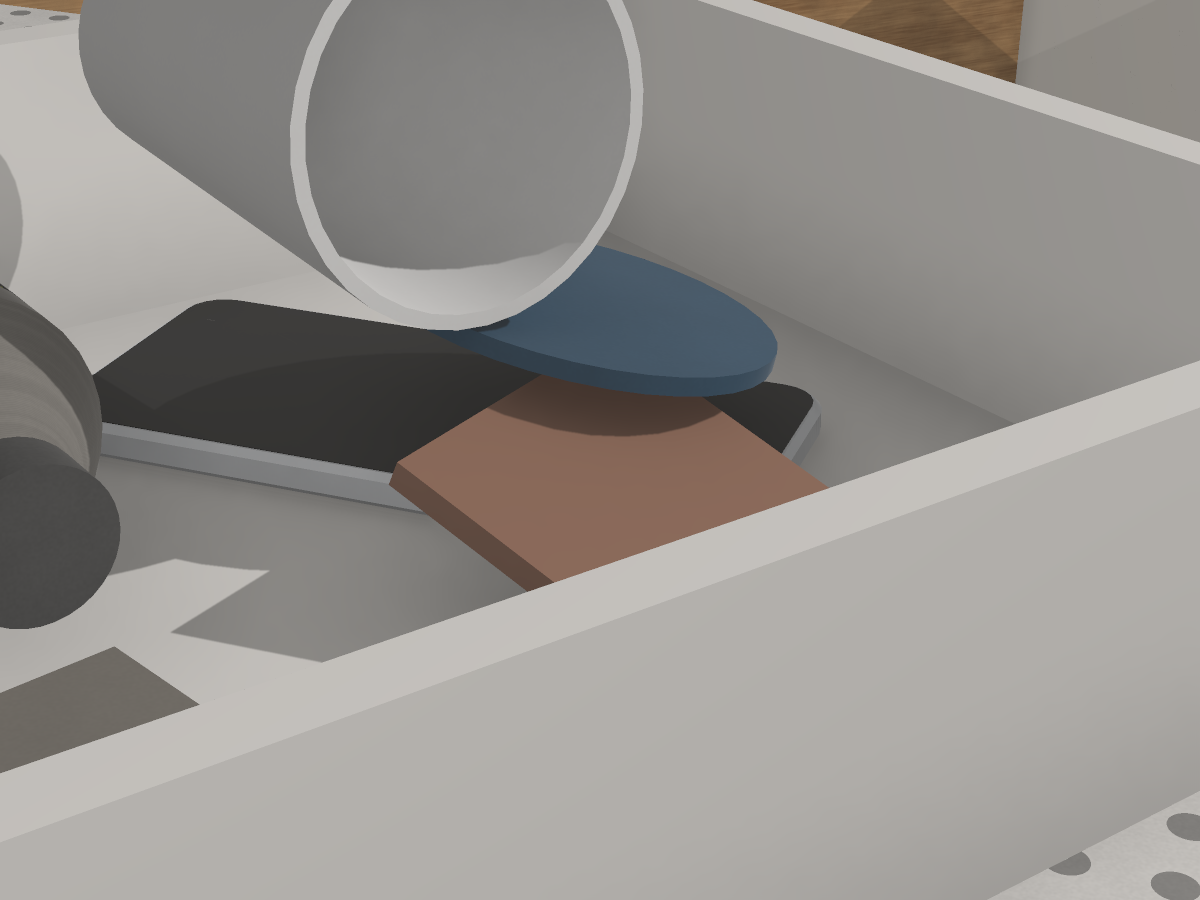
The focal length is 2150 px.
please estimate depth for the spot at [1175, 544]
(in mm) About 330mm.
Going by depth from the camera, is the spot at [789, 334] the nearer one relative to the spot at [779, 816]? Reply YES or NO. NO.
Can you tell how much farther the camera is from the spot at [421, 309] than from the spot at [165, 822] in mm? About 170mm.
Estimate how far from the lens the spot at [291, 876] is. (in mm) About 244mm.
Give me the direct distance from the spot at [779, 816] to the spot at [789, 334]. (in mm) About 250mm.
